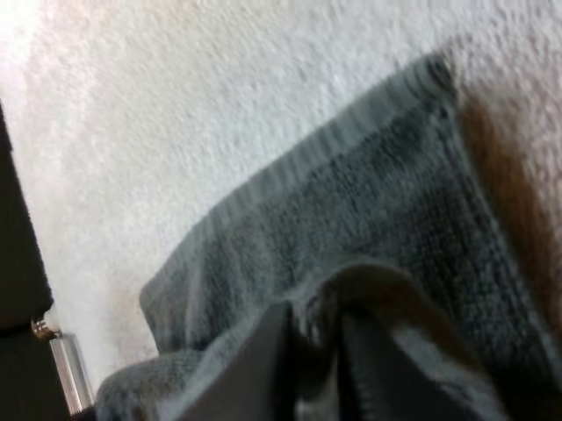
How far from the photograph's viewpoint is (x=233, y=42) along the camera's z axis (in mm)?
214

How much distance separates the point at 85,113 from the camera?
37.7 cm

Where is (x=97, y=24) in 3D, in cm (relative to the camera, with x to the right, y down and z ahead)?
(-11.4, -11.8, 32.6)

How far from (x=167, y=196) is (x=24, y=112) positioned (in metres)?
0.312

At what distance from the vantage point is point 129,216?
344 mm

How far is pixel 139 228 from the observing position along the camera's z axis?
0.335 meters

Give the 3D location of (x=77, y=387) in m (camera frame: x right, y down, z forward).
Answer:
(-0.211, 0.169, 0.542)

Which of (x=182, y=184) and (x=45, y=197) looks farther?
(x=45, y=197)

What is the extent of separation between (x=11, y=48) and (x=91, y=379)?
0.324 meters

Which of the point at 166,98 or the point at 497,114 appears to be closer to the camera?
the point at 497,114

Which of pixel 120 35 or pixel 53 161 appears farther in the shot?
pixel 53 161

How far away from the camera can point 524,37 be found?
0.120 m

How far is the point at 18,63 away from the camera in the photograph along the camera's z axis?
1.668 feet

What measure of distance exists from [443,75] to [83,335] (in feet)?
1.468

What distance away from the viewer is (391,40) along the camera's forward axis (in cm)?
15.0

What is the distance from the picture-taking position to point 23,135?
0.545 metres

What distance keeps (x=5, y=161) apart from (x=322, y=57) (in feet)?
1.917

